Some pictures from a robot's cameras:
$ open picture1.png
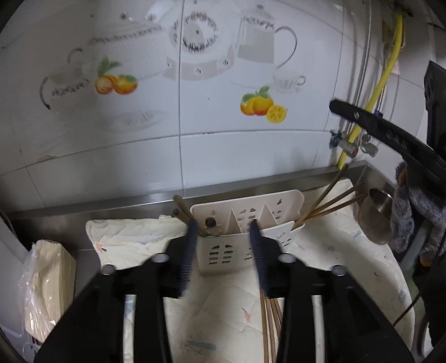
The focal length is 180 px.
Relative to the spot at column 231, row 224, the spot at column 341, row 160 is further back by 143 mm.
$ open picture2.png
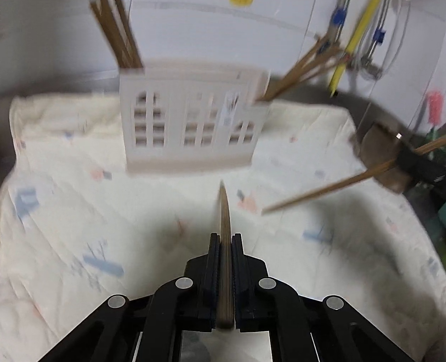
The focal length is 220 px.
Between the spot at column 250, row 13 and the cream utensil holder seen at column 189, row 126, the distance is 243 mm.
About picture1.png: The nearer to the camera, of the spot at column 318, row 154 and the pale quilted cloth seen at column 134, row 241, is the pale quilted cloth seen at column 134, row 241.
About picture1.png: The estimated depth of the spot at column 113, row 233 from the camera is 280 mm.
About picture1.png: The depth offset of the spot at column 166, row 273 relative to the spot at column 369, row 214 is -298 mm.
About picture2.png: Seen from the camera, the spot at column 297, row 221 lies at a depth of 273 mm.
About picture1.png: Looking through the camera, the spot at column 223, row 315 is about 247 mm away.
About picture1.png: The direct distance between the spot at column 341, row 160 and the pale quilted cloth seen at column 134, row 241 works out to 574 mm.
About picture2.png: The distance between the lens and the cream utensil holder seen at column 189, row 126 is 256 mm.
